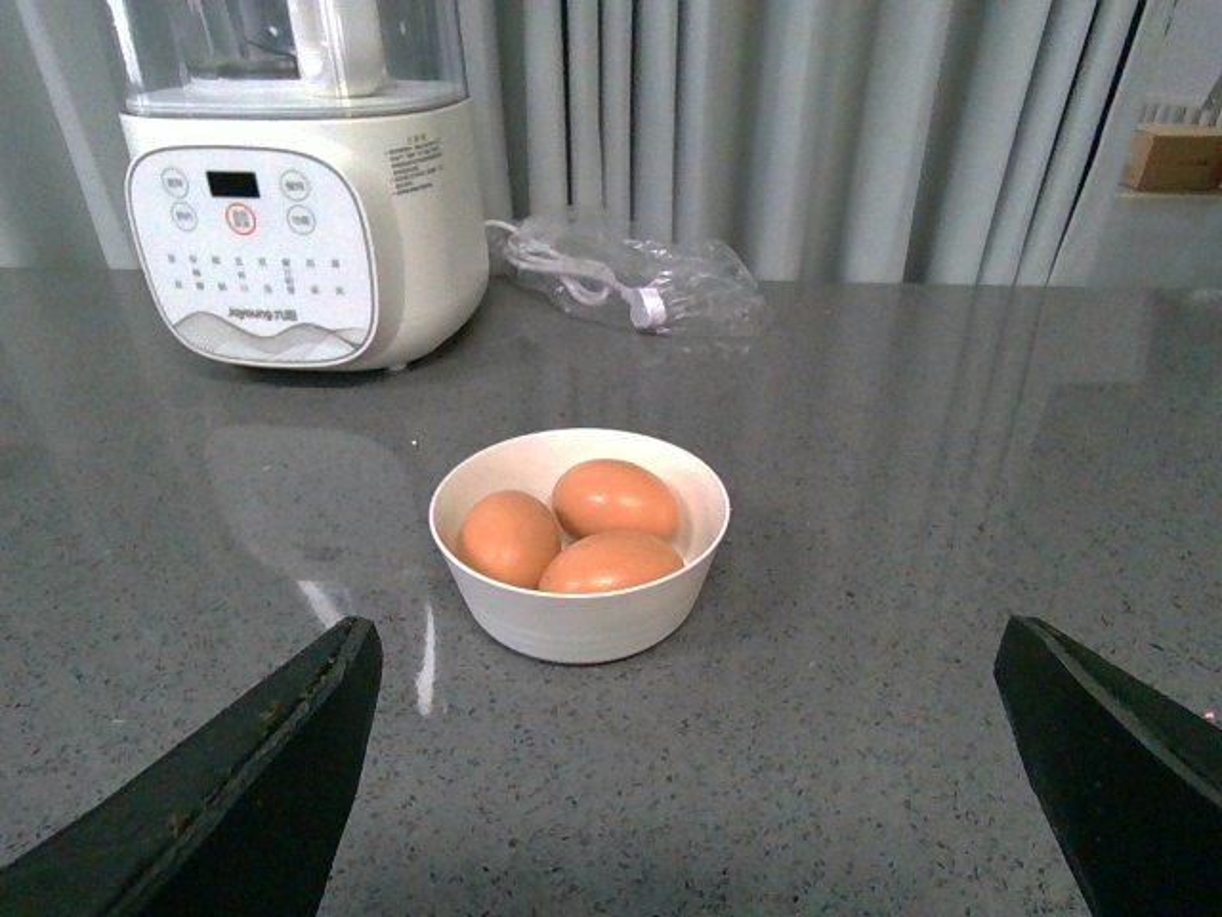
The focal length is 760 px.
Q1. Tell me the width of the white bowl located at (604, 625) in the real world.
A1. about 109 mm

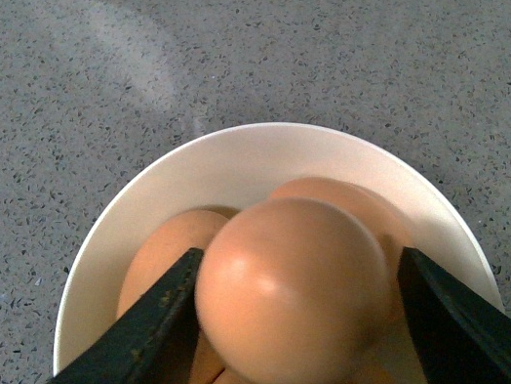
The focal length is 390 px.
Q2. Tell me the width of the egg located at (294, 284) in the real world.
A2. about 38 mm

